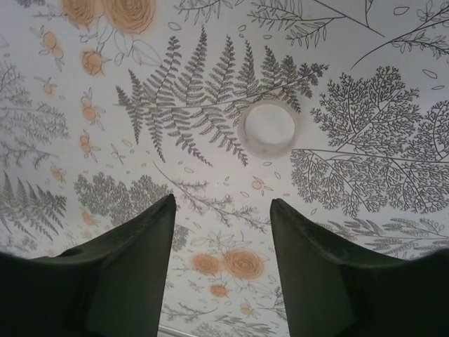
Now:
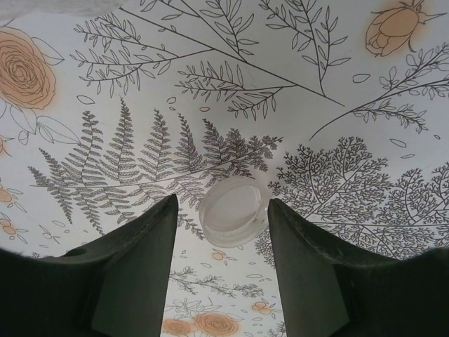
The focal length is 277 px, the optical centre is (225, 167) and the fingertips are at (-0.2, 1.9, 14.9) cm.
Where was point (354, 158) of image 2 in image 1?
[389, 87]
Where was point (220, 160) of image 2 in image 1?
[273, 85]
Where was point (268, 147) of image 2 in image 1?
[315, 74]
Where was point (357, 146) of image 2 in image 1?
[392, 76]
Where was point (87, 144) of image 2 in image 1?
[167, 67]
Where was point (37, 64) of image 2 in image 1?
out of view
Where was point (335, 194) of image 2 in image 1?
[369, 124]
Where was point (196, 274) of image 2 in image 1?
[234, 204]
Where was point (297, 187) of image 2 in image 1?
[336, 115]
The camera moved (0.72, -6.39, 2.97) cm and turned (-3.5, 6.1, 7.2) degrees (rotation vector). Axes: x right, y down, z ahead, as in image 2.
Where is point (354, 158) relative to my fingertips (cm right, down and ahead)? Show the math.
Same point in image 1: (389, 87)
Lens distortion: small
With the camera's turn undone = (389, 87) rotated by (3.5, -6.1, -7.2) degrees = (343, 55)
Shift in y = 55 - 158 = -103 px
Pixels from centre = 55 - 167 = -112 px
Depth = (focal length * move down - pixels from centre * move ahead) / shift = (277 * (-6.39) - (-112) * 2.97) / (-103) = (-1770.03 - (-332.64)) / (-103) = -1437.39 / (-103) = 14.0 cm
Right of the camera = (x - centre x) * depth / focal length = (354 - 225) * 14.0 / 277 = 6.5 cm
Down from the camera = (y - centre y) * depth / focal length = (158 - 167) * 14.0 / 277 = -0.5 cm
From the fingertips = (right, down, depth) - fingertips = (6.5, -0.5, 14.0) - (-0.2, 1.9, 14.9) = (6.7, -2.4, -0.9) cm
Between the fingers? no
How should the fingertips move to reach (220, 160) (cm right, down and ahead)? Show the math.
Same point in image 1: (273, 85)
Lens distortion: small
With the camera's turn undone = (273, 85) rotated by (3.5, -6.1, -7.2) degrees = (232, 64)
Shift in y = 64 - 160 = -96 px
Pixels from centre = 64 - 167 = -103 px
Depth = (focal length * move down - pixels from centre * move ahead) / shift = (277 * (-6.39) - (-103) * 2.97) / (-96) = (-1770.03 - (-305.91)) / (-96) = -1464.12 / (-96) = 15.3 cm
Right of the camera = (x - centre x) * depth / focal length = (220 - 225) * 15.3 / 277 = -0.3 cm
Down from the camera = (y - centre y) * depth / focal length = (160 - 167) * 15.3 / 277 = -0.4 cm
From the fingertips = (right, down, depth) - fingertips = (-0.3, -0.4, 15.3) - (-0.2, 1.9, 14.9) = (-0.1, -2.3, 0.4) cm
Between the fingers? no
